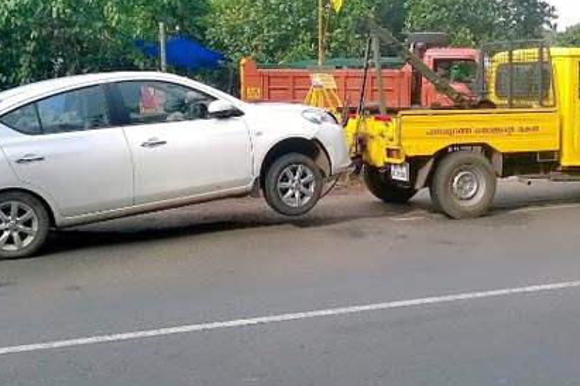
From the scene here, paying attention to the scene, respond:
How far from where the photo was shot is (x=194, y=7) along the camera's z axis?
23389 mm

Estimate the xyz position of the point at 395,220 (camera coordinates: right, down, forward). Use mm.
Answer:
(1188, 308, 10203)

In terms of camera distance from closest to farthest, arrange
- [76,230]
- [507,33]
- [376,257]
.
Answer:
[376,257] → [76,230] → [507,33]

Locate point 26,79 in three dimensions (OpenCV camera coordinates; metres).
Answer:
(-5.00, -2.15, 17.18)

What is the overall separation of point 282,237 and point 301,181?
68cm

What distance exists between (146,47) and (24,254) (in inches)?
449

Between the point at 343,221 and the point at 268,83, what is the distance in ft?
18.9

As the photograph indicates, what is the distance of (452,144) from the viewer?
1022 centimetres

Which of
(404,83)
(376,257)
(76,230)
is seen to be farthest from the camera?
(404,83)

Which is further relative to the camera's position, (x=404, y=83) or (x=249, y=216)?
(x=404, y=83)

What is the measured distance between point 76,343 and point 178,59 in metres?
15.9

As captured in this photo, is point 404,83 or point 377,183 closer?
point 377,183

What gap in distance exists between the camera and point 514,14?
2518cm

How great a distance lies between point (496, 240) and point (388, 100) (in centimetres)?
590

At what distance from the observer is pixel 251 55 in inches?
806

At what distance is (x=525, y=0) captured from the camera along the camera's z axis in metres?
25.2

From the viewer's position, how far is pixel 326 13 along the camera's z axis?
65.3ft

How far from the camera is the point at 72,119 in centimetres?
862

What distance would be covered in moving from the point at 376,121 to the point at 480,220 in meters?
1.62

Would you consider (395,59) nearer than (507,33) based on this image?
Yes

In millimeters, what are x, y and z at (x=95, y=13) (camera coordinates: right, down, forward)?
(-3610, -3335, 16770)

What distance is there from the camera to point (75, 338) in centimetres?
578

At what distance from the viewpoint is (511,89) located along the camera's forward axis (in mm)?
11133
